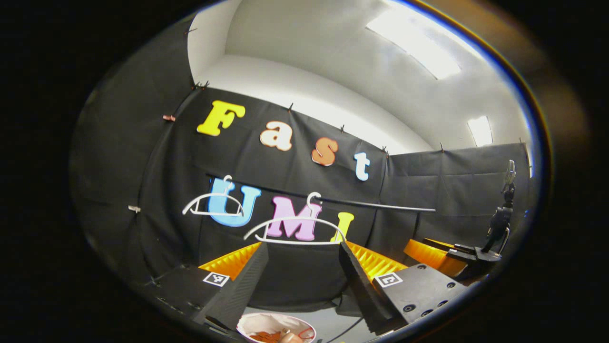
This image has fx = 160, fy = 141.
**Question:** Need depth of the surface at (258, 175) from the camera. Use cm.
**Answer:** 95cm

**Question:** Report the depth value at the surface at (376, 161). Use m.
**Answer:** 1.31m

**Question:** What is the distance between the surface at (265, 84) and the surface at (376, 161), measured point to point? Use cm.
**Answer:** 171cm

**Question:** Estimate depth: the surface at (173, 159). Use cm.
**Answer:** 74cm

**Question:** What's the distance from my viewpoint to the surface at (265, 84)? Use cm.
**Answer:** 161cm

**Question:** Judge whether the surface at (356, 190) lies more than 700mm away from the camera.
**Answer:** yep

